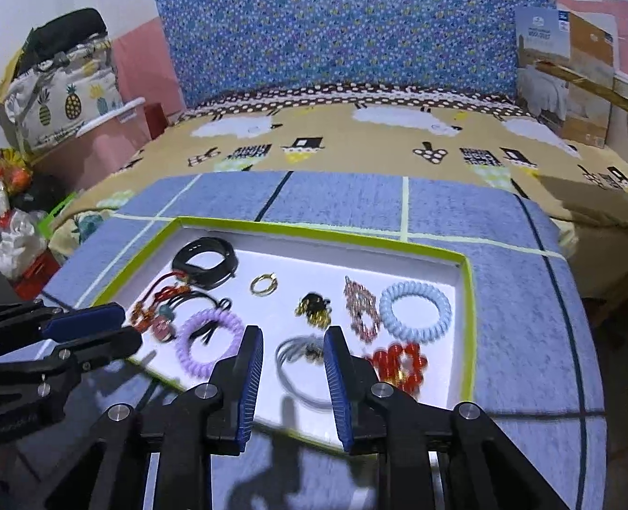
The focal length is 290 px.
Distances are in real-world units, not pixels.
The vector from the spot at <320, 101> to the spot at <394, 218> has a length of 92.9 cm.
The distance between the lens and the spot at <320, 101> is 103.1 cm.
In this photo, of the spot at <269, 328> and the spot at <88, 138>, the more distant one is the spot at <88, 138>.
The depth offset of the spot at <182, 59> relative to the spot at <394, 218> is 84.1 cm.
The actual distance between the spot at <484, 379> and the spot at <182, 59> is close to 165.7 cm.
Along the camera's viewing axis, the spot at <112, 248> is 31.2 cm out.
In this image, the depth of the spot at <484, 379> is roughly 15.6 cm.
